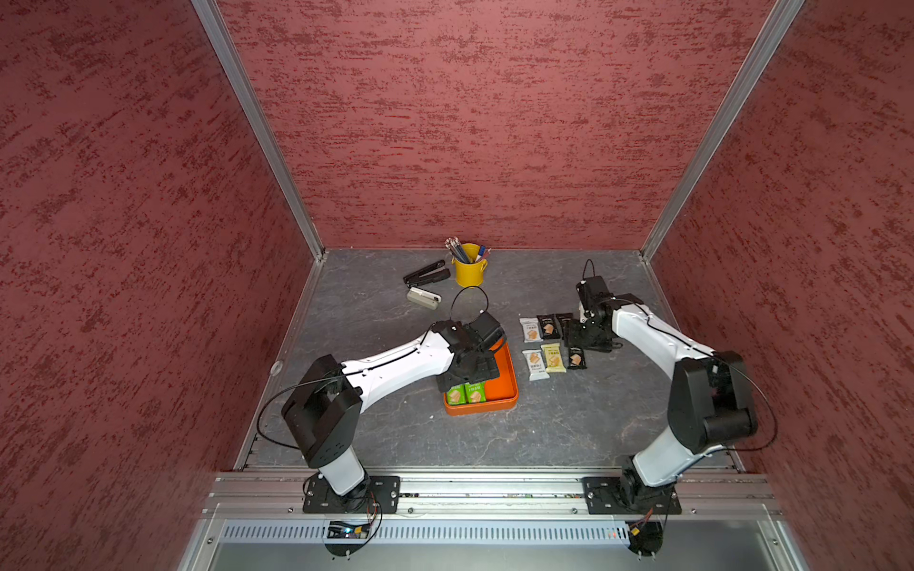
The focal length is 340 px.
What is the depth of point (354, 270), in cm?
118.9
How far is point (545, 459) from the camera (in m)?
0.808
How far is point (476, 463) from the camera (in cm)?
79.9
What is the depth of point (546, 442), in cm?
83.3
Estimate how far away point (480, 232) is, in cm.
122.1
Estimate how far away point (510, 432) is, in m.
0.846
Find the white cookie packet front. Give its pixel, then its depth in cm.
(534, 362), 94.7 cm
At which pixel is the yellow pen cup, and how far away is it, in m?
(469, 273), 1.099 m
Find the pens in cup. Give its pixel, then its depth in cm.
(452, 243), 101.3 cm
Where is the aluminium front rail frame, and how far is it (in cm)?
(466, 521), 76.8 cm
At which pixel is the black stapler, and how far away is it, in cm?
(437, 270), 114.2 cm
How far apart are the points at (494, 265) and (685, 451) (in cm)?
79.4
